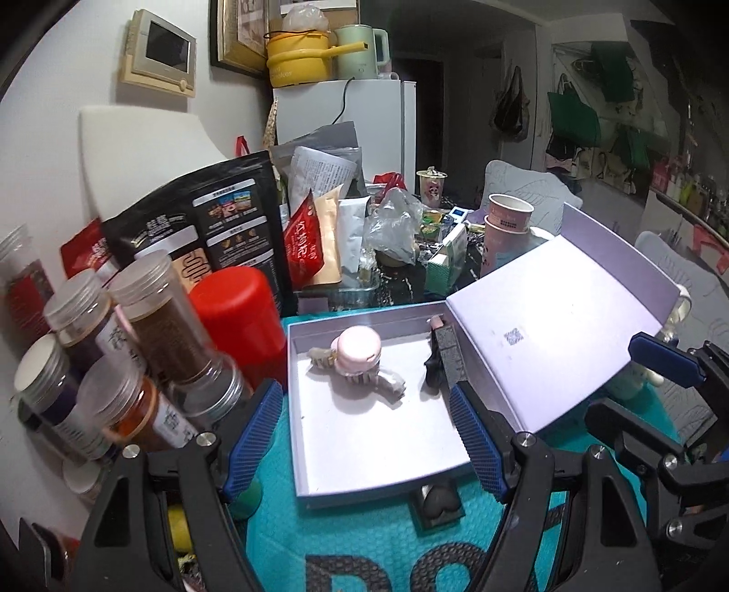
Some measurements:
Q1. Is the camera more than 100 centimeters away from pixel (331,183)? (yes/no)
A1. no

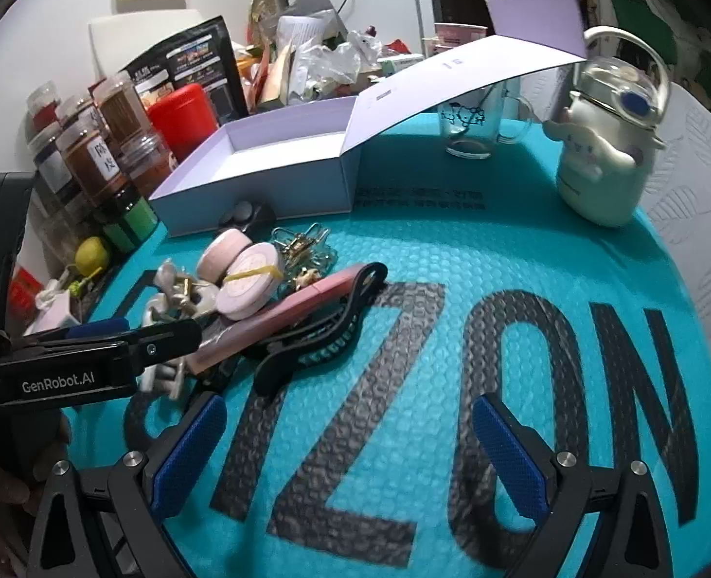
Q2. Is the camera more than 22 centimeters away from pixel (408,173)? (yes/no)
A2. yes

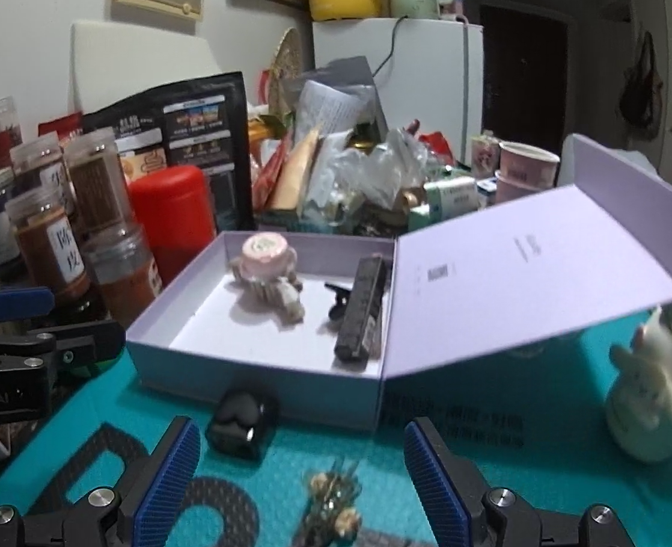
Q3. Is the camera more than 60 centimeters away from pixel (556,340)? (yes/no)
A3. no

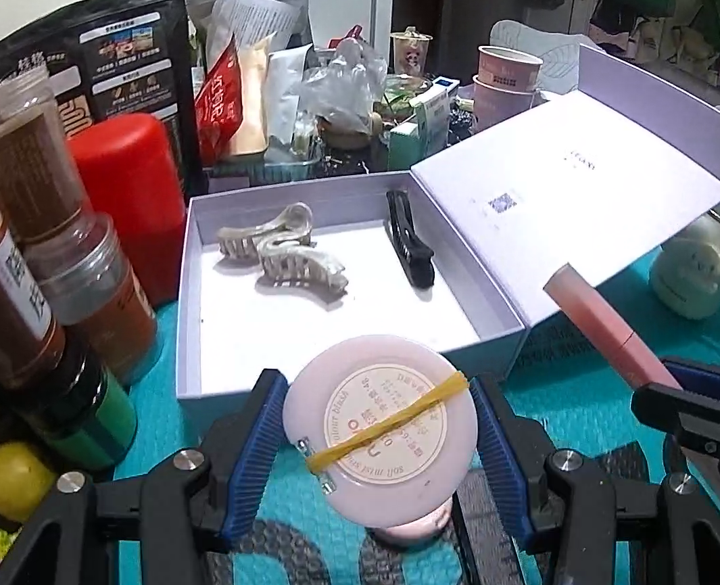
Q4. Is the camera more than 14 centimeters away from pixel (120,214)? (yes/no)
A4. yes

